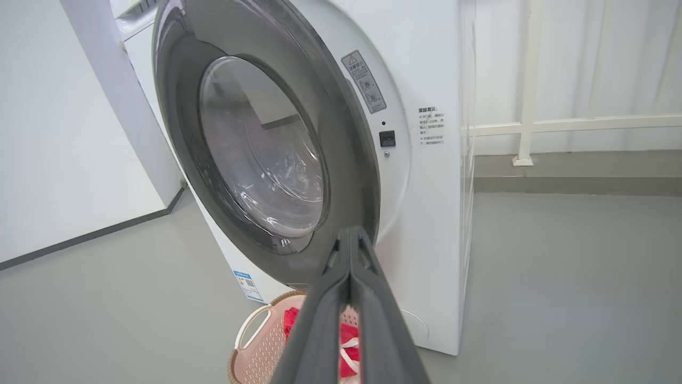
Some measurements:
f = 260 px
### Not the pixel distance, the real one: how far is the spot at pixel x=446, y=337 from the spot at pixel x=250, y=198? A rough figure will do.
47 cm

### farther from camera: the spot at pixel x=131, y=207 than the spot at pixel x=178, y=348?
yes

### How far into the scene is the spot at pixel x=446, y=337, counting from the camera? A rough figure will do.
49 cm

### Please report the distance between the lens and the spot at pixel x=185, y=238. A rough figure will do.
131 cm

